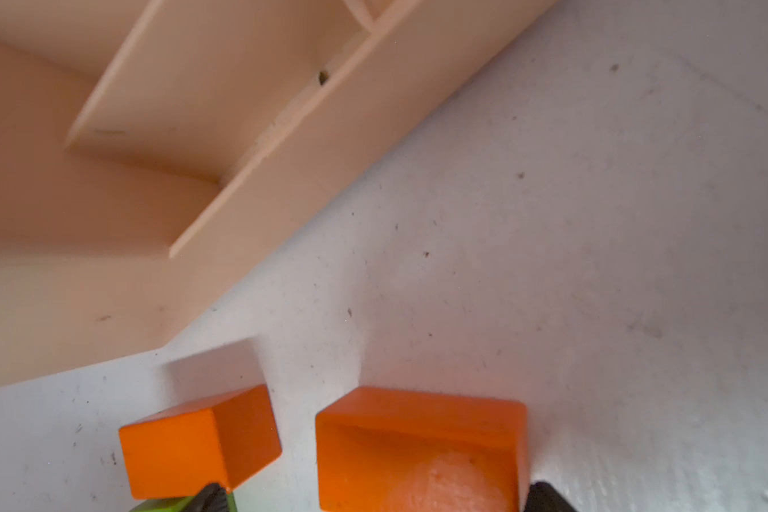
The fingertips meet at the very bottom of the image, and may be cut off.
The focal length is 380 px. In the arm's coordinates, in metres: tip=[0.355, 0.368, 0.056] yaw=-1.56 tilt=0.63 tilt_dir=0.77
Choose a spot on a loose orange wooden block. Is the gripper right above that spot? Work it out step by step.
Loose orange wooden block: at (421, 472)
Spot straight below the gripper: (406, 476)
Gap right in the image ~ 0.004 m
Gap up in the image ~ 0.002 m
Image right, in the arm's axes = (cos(yaw), sin(yaw)) = (cos(-1.56), sin(-1.56)) = (0.011, -1.000)
Image up, in the arm's axes = (-sin(yaw), cos(yaw)) = (1.000, 0.011)
Move = gap right * image right + gap up * image up = 0.004 * (0.011, -1.000) + 0.002 * (1.000, 0.011) = (0.002, -0.004) m
New position = tip + move = (0.355, 0.368) + (0.002, -0.004) = (0.357, 0.364) m
Distance to move = sqrt(0.002**2 + (-0.004)**2) = 0.004 m
Lined up (within 0.02 m)? 0.004 < 0.02, so yes
